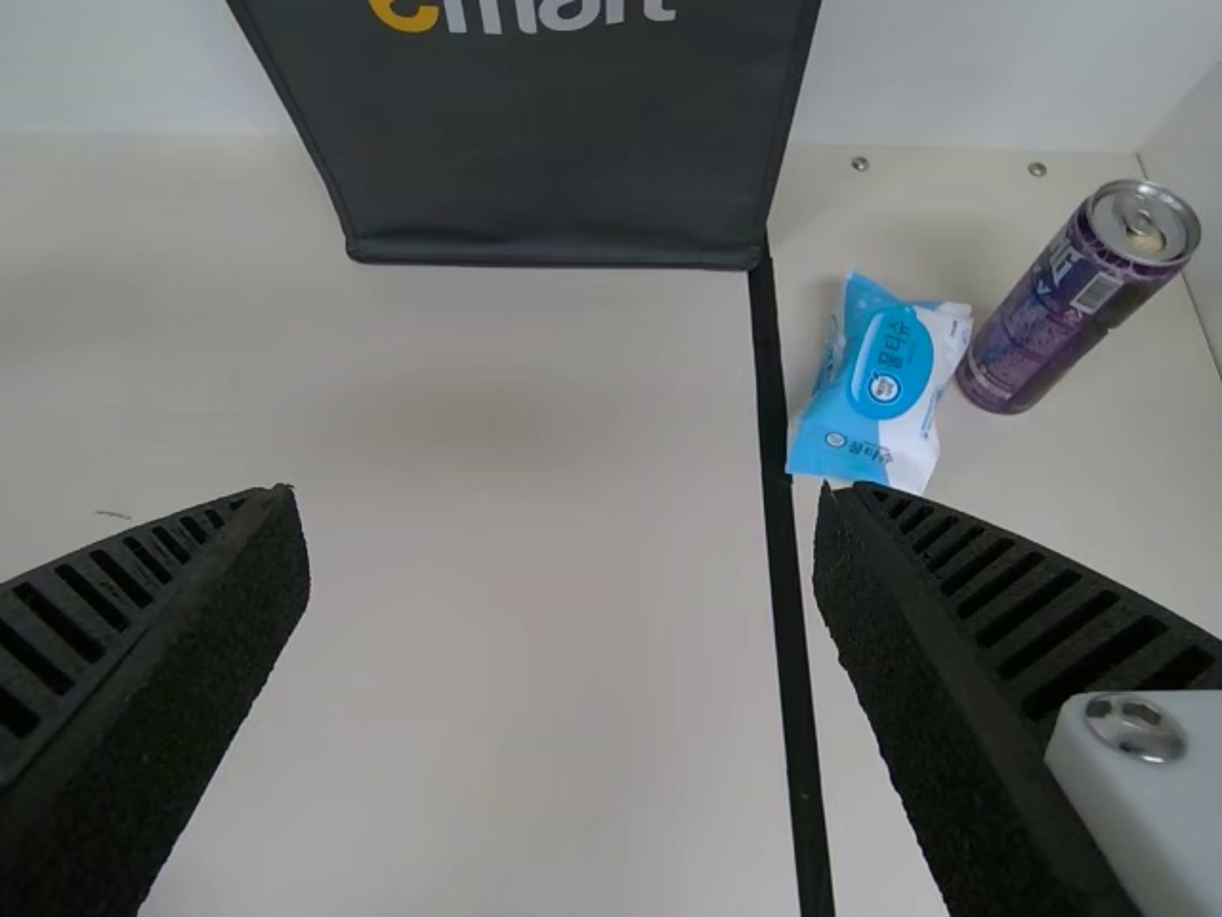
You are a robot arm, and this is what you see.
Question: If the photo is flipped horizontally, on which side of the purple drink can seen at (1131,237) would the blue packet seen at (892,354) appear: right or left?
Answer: Right.

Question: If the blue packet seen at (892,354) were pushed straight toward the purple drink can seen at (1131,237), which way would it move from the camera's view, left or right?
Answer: Right.

